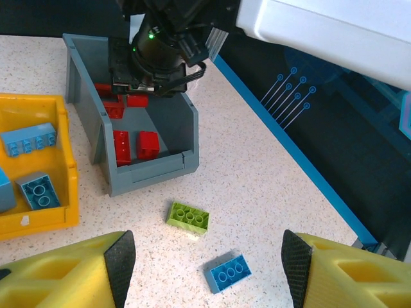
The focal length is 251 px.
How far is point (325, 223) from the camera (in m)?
0.544
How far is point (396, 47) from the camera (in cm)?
15.6
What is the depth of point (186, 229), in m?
0.396
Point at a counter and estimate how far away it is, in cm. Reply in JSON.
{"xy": [269, 193], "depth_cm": 53.0}
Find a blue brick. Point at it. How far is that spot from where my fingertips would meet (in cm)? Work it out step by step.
Where the fingertips would meet: pixel (208, 245), depth ≈ 9.3 cm
Blue brick: pixel (228, 272), depth ≈ 37.2 cm
Ahead = object depth − fingertip depth = 37.2 − 9.3 = 27.9 cm
Right of the fingertips ≈ 3.3 cm
Down from the fingertips ≈ 14.4 cm
Straight-line distance = √(ahead² + right² + down²) = √(27.9² + 3.3² + 14.4²) = 31.6 cm
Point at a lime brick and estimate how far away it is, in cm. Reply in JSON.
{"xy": [187, 218], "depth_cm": 40.3}
